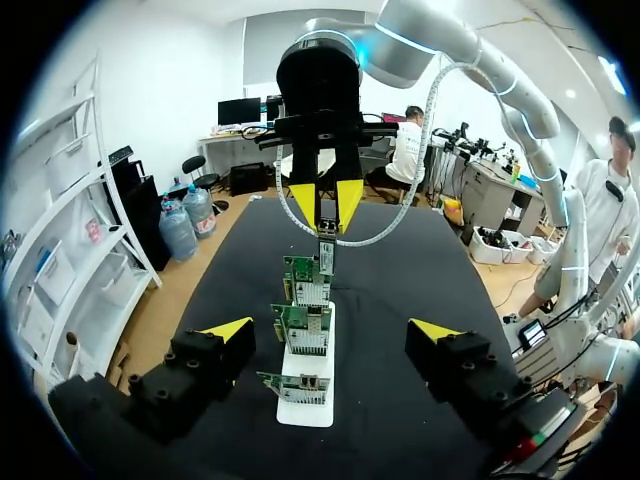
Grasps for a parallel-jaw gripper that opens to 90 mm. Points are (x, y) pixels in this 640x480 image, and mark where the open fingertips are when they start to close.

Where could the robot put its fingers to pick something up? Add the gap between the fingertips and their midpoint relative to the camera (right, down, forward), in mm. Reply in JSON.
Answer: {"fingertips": [[294, 358], [299, 411]], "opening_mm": 54, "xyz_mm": [-30, 128, 160]}

